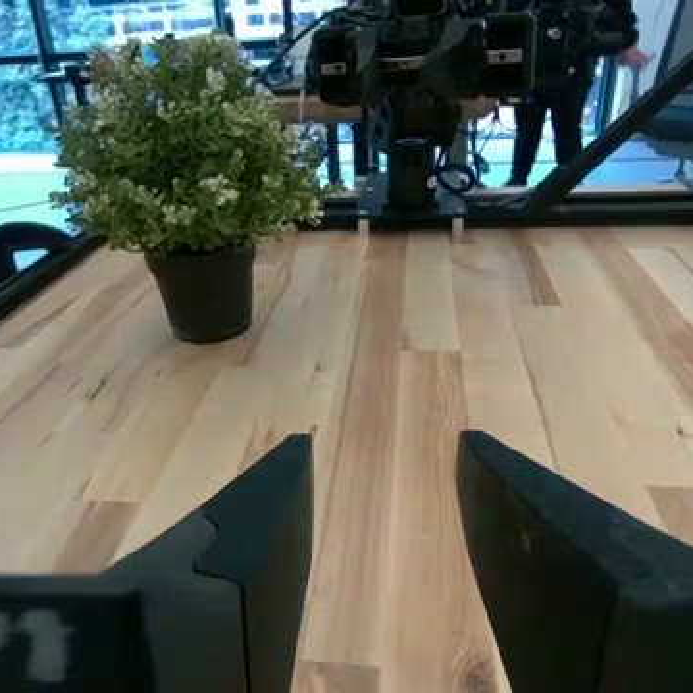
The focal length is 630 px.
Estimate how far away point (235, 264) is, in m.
0.460
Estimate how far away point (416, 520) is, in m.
0.311
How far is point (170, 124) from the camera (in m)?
0.388
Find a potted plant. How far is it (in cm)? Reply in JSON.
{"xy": [185, 160], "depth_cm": 39.3}
